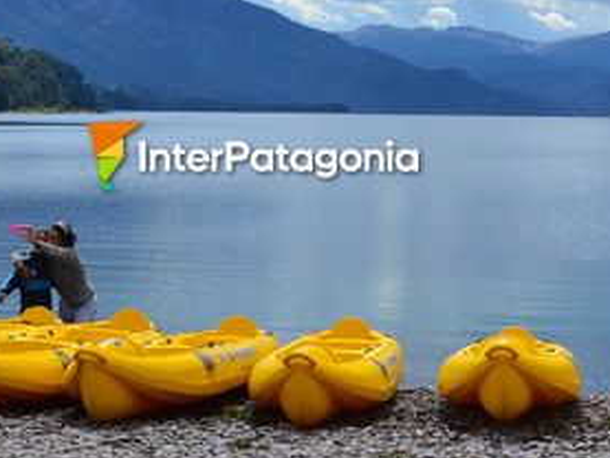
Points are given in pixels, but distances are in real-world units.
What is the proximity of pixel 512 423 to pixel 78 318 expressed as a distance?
390 inches

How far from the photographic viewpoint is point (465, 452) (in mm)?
17228

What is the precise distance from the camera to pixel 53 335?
22000 millimetres

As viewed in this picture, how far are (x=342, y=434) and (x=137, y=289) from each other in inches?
1029

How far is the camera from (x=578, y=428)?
64.8ft

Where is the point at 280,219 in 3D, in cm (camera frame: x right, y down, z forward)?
(-128, -52, 6944)

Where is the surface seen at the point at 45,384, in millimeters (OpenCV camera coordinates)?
(-3904, 2327, 20128)

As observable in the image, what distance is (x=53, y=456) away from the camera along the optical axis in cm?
1622

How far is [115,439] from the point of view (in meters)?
18.1

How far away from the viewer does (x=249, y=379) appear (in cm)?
2030

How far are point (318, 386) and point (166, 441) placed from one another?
98.2 inches

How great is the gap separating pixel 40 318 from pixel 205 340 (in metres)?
3.90

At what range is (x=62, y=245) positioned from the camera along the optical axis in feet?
86.7

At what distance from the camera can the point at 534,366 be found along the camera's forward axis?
19.7m

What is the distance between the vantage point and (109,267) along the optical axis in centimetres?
4894

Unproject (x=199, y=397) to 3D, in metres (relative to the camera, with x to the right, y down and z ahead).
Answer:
(-1.60, 2.53, 20.32)

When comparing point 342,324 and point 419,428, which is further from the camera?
point 342,324

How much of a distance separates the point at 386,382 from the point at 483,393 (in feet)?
5.08

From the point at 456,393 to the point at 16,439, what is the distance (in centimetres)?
653
